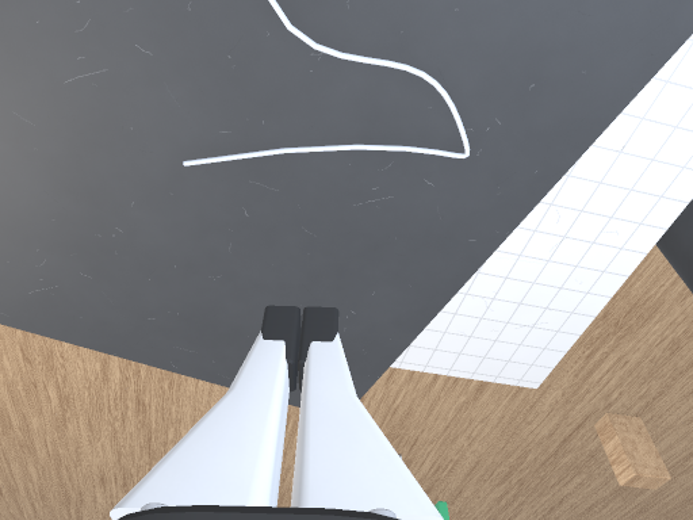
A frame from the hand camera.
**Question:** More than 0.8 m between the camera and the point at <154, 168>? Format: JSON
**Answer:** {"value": false}

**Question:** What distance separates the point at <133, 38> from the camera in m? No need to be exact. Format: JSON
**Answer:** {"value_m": 0.29}

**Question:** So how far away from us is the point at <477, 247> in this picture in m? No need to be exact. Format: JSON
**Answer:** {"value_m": 0.40}

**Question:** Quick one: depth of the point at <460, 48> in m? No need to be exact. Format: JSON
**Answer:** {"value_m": 0.30}

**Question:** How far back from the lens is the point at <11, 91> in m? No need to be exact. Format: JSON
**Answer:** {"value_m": 0.31}

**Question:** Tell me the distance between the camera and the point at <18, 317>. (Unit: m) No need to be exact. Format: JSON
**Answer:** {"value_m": 0.44}

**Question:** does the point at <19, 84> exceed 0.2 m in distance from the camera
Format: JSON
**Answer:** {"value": true}

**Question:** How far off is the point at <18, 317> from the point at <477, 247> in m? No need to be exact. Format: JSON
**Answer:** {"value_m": 0.39}

